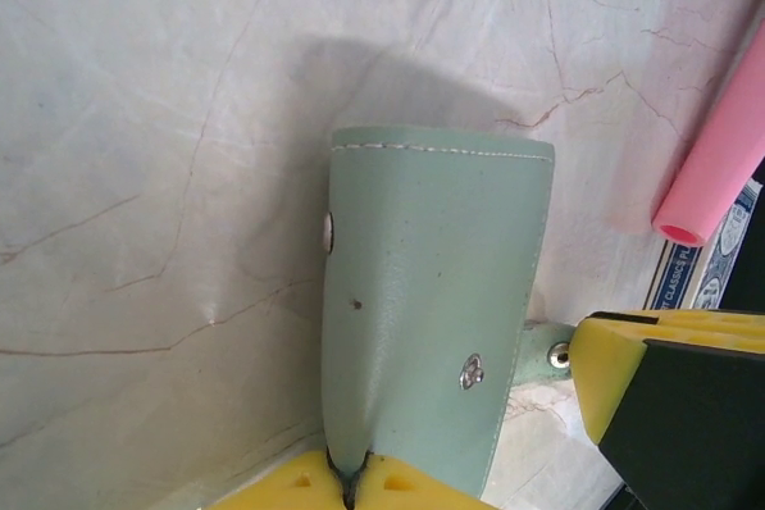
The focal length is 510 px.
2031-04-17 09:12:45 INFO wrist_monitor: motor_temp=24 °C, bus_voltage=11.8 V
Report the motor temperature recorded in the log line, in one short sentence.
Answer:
The motor temperature was 24 °C.
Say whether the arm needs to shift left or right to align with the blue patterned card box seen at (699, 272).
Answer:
right
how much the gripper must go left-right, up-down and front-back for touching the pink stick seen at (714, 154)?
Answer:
151 mm right; 35 mm up; 143 mm forward
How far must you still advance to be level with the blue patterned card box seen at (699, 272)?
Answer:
about 144 mm
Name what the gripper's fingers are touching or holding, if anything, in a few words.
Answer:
A pale green leather-like case
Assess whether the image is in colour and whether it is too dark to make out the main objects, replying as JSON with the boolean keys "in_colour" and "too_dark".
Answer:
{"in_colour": true, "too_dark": false}
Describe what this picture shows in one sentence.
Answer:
A gripper with yellow and black fingers is at a pale green stitched case with metal snaps on a marble-patterned surface, with a pink tube and part of a blue and white printed box at the right.
